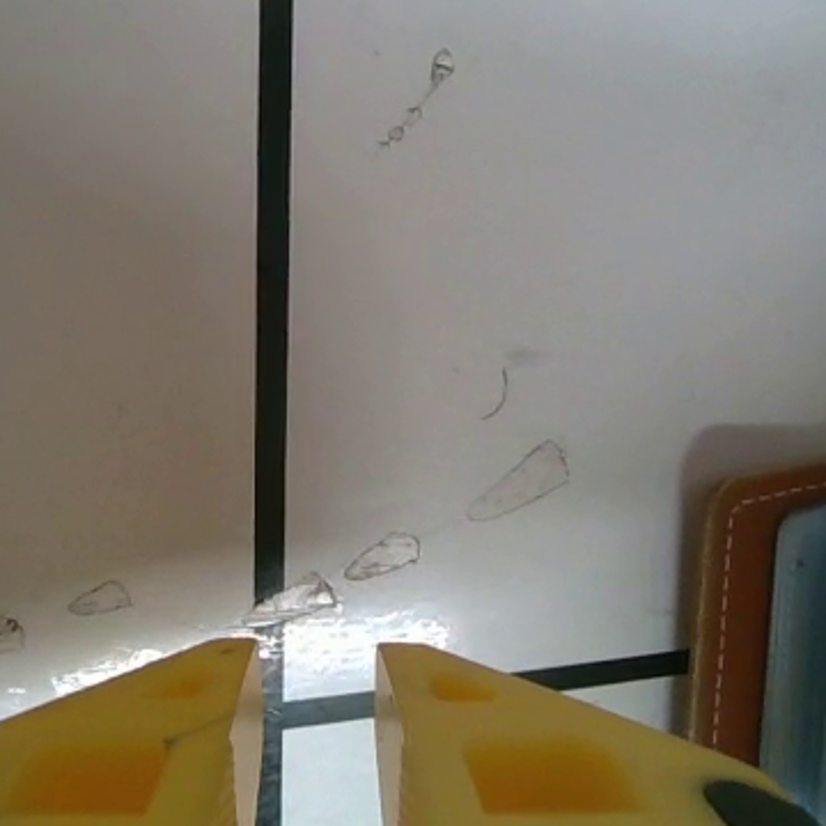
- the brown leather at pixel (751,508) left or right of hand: right
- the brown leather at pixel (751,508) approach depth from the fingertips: 3.3 cm
